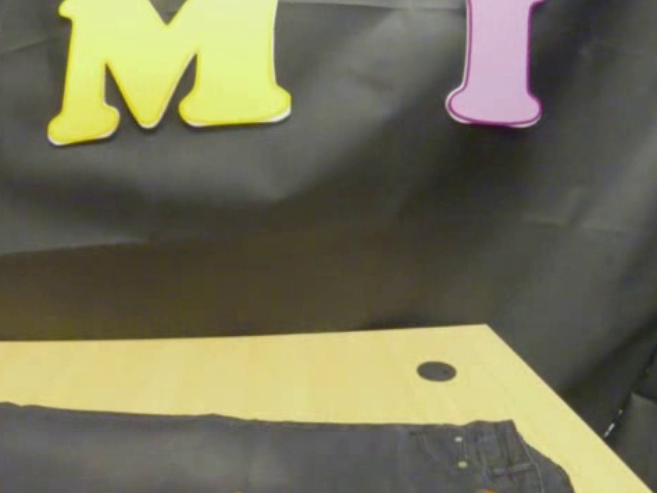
- How far back from the lens is the buttoned waist at pixel 504,453, in meters? A rough figure will do. Number only.
= 0.36
- how far is it the spot at 636,421 to the jeans at pixel 95,464
[meters] A rough figure will do. Number only.
= 1.03
- The black cloth wall at pixel 303,225 and the jeans at pixel 95,464: which one is nearer to the camera?
= jeans
- I'd like the distance from the camera to the spot at 177,388. [meters] A rough figure will do. Number only.
= 0.54
- The black cloth wall at pixel 303,225 from the spot at 217,181, distance, in meters? A rough figure will do. Number only.
= 0.14
- Which is closer: the spot at 343,42, the spot at 636,421?
= spot at 343,42
- Tell me how far it is between the buttoned waist at pixel 504,453 and the spot at 177,388. [meters] A rough figure will do. Number only.
= 0.41
